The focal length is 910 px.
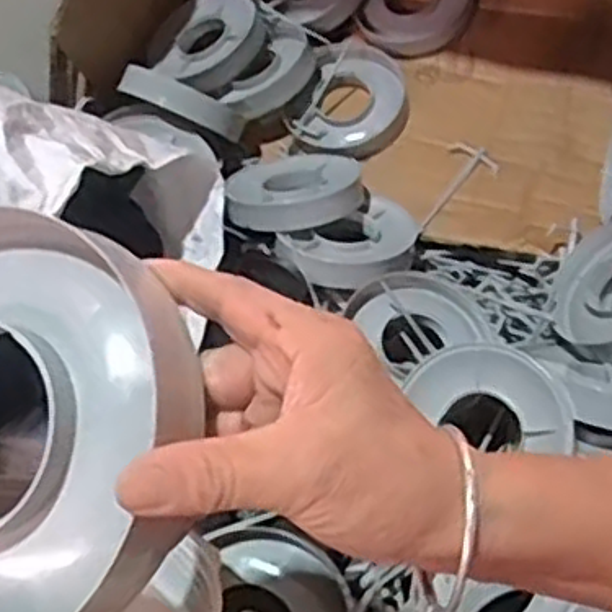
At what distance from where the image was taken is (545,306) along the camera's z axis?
96.0 centimetres

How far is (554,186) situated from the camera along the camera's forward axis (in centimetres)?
105.3

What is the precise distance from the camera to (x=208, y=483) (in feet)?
0.949

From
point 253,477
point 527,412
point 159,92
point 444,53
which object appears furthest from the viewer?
point 444,53

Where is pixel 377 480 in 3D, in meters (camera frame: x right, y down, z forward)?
(0.023, 0.055, 0.297)

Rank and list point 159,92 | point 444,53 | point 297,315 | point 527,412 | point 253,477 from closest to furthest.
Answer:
point 253,477 < point 297,315 < point 527,412 < point 159,92 < point 444,53

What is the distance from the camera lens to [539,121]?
1.087 meters

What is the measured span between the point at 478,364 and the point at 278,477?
531mm

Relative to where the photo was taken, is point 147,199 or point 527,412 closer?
point 527,412

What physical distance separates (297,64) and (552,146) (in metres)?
0.337

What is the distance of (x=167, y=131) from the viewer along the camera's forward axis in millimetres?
1059

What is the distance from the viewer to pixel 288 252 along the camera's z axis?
96.7 cm

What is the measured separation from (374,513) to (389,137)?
34.16 inches

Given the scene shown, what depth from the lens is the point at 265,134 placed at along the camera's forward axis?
114.7 centimetres

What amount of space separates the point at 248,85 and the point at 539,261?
0.429 m

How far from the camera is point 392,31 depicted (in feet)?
3.824

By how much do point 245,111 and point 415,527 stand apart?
87.4 centimetres

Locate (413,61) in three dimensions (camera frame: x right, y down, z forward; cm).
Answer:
(13.9, -31.5, 114.6)

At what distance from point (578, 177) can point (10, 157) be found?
0.651 metres

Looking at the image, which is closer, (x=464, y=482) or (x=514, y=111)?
(x=464, y=482)

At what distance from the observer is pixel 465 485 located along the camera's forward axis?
1.014 feet

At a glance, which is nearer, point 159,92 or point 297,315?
point 297,315

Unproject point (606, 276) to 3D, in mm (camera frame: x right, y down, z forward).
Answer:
(314, -31, 940)
